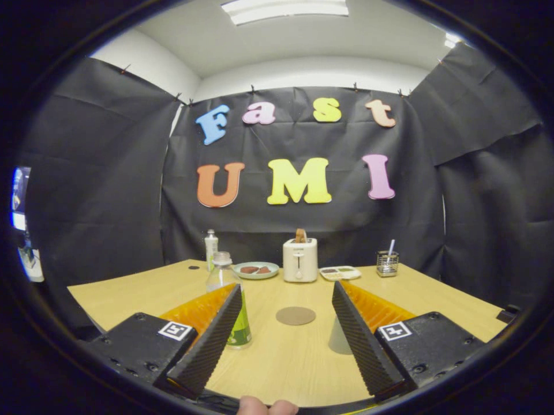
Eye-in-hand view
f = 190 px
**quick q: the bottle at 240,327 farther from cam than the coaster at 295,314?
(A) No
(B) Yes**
A

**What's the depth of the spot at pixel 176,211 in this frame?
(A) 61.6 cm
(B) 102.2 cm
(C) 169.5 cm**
B

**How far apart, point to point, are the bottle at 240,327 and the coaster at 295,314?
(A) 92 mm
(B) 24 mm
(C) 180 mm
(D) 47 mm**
C

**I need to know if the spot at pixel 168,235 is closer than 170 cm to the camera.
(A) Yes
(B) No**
A

